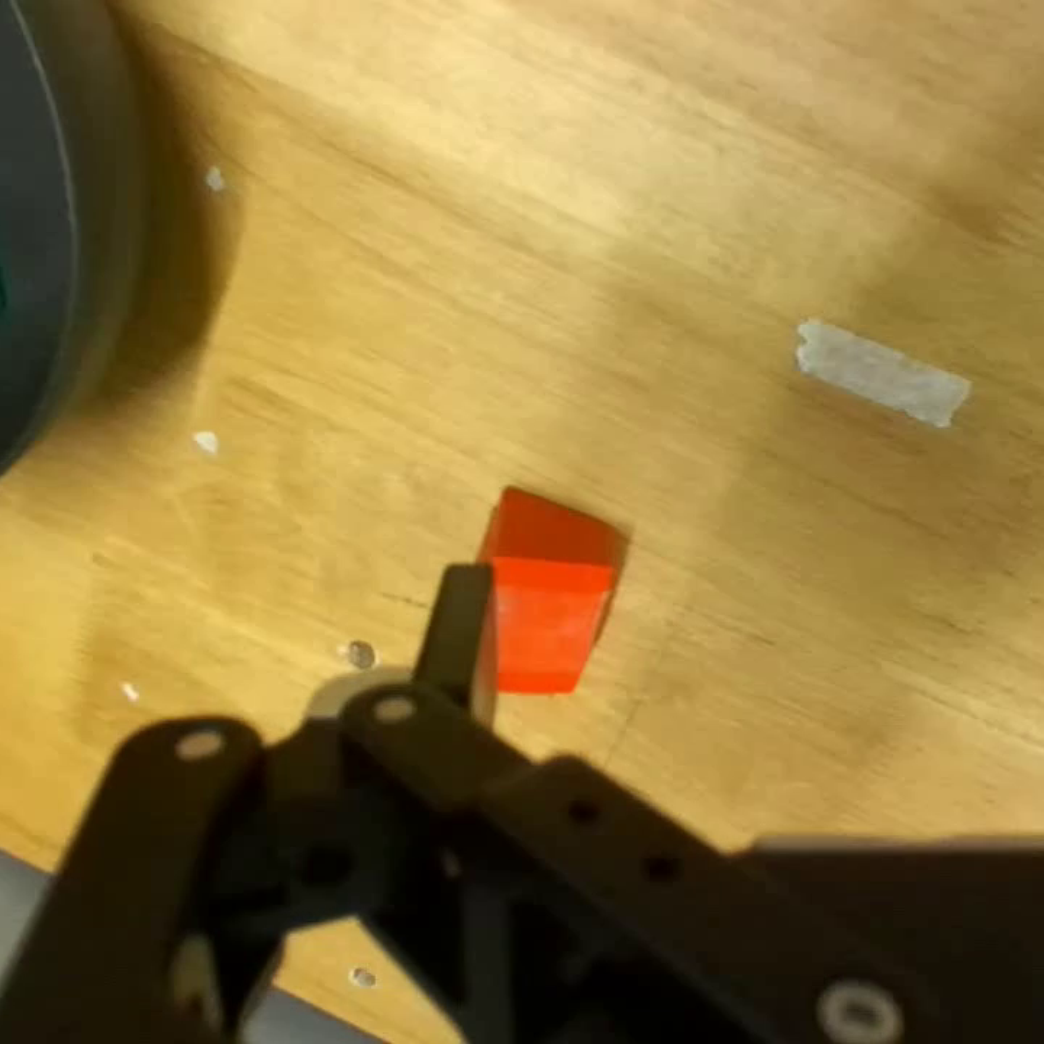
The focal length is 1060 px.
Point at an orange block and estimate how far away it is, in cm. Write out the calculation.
Position in the image: (550, 545)
Opposite edges: (510, 691), (566, 508)
Size in pixels = sqrt((566 - 510)**2 + (691 - 508)**2) = 191 px
True size ~ 4.8 cm
Distance = focal length * true size / size in pixels = 1060 * 4.8 / 191 = 26.6 cm
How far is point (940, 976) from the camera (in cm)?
8.0
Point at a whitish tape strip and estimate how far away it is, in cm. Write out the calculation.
Position in the image: (846, 360)
Opposite edges: (800, 341), (959, 406)
Size in pixels = sqrt((959 - 800)**2 + (406 - 341)**2) = 172 px
True size ~ 3.9 cm
Distance = focal length * true size / size in pixels = 1060 * 3.9 / 172 = 24.0 cm
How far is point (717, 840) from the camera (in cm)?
31.0
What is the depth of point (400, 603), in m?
0.302
